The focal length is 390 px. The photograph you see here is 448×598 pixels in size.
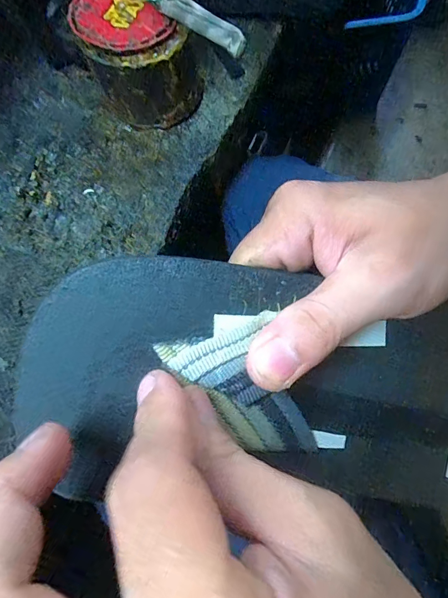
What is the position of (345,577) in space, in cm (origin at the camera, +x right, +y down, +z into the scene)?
(2.9, 6.6, 9.4)

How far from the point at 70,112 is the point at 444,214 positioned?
0.434 m

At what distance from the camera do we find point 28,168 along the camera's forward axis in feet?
1.377

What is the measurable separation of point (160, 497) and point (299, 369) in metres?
0.073

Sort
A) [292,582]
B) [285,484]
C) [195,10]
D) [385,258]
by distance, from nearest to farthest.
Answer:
[292,582], [285,484], [385,258], [195,10]

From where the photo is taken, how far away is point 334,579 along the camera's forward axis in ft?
0.303

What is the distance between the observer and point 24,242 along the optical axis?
1.342 feet

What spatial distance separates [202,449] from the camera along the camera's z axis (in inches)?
4.75

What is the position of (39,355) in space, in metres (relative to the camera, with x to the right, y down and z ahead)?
(-0.178, 0.054, 0.386)

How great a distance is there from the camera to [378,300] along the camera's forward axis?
13.8cm

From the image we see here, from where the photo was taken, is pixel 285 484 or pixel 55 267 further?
pixel 55 267

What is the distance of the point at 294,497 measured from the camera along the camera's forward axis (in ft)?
0.368

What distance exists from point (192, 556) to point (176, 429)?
0.034 metres

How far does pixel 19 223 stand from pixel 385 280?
15.45 inches

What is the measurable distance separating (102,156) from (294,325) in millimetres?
367

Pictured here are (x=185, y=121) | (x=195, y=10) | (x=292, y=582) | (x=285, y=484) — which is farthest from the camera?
(x=185, y=121)

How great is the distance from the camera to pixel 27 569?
8.5 cm

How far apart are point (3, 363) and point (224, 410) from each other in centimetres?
32.2

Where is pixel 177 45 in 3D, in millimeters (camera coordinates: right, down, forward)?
(-42, -229, 344)

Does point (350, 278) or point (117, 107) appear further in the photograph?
point (117, 107)

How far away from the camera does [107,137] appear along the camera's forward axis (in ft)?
1.421

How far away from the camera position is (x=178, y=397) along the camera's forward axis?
0.403 ft

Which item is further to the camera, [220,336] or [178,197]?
[178,197]
